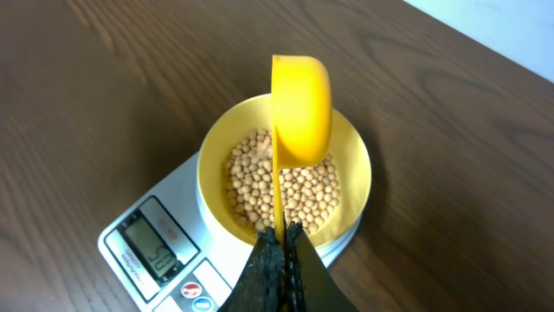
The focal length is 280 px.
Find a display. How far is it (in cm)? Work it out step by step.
Pixel: (158, 256)
Opposite edges: (132, 224), (168, 269)
Span in the image = sqrt((168 - 132)**2 + (269 - 224)**2) = 58 px
Actual span ~ 4.9 cm
Depth = focal length * actual span / span in the image = 280 * 4.9 / 58 = 23.7 cm
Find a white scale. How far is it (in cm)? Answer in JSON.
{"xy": [176, 260], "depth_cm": 22.5}
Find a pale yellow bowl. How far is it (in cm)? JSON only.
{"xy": [247, 117], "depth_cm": 22.3}
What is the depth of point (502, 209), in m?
0.27
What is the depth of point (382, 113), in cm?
31.5
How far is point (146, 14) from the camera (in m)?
0.38
